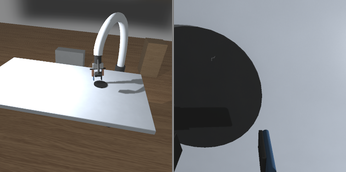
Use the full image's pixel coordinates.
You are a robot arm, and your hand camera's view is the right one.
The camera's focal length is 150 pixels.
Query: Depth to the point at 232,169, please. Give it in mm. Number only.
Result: 151
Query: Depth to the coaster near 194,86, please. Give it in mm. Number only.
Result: 108
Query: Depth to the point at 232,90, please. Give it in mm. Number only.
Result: 111
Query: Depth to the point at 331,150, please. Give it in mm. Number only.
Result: 144
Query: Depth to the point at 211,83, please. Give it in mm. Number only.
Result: 108
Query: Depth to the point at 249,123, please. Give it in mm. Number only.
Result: 123
